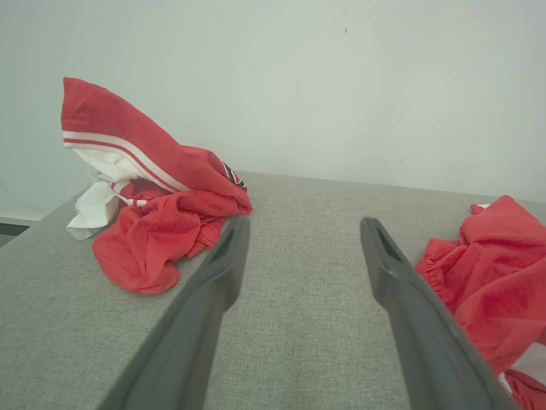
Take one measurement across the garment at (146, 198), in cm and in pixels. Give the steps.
Actual size ≈ 17.8 cm
Edge pixels: (62, 108), (197, 252)
Apparent size = √((197 - 62)² + (252 - 108)²) = 197 px
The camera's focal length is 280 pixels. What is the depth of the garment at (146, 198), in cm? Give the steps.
Distance = focal length · actual size / apparent size = 280 · 17.8 / 197 = 25.3 cm
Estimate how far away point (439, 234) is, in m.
0.350
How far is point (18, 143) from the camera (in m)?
0.664
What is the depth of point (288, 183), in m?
0.454
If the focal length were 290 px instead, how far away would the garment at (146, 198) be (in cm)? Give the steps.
Distance = focal length · actual size / apparent size = 290 · 17.8 / 197 = 26.2 cm
